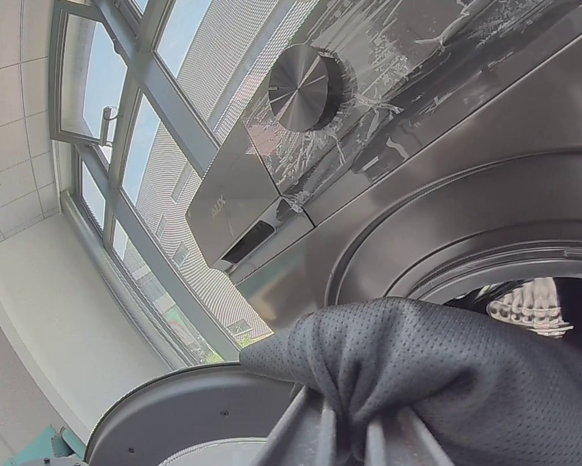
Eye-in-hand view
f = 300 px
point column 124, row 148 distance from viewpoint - 2.14 meters
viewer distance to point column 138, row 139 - 2.01 meters
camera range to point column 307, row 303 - 0.34 meters
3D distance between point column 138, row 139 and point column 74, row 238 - 2.33 meters
